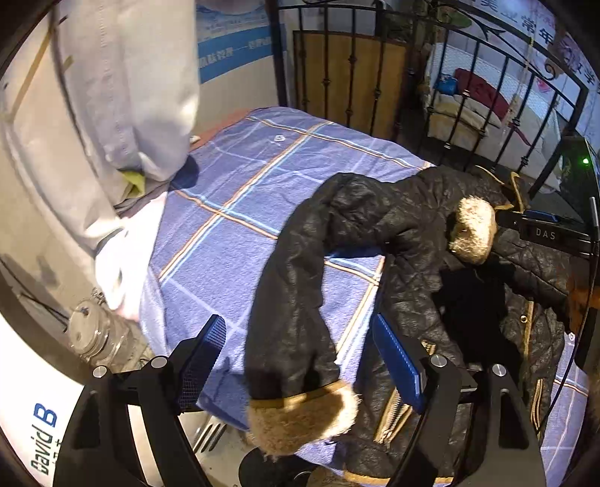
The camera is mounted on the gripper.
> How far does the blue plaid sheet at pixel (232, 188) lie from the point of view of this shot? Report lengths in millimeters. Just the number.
460
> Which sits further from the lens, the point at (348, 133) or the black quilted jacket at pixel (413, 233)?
point at (348, 133)
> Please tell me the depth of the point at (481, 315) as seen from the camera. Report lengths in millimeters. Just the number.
245
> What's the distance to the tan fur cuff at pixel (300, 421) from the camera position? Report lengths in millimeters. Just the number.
176
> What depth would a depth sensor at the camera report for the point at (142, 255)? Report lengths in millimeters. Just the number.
360
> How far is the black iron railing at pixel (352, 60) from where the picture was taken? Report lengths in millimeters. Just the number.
701
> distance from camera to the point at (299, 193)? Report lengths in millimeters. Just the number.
450
